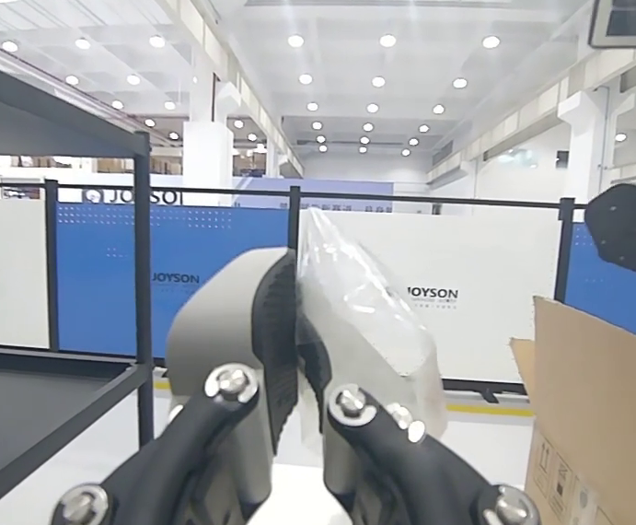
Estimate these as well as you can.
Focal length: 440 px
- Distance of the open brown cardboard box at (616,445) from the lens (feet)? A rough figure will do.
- Approx. 1 foot.
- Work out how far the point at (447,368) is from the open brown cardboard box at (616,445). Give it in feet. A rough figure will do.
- Approx. 8 feet.
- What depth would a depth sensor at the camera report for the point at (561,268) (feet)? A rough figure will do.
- Approx. 8 feet.
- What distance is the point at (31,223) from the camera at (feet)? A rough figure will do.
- Approx. 8 feet.
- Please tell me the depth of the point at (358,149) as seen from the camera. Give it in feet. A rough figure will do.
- Approx. 25 feet.
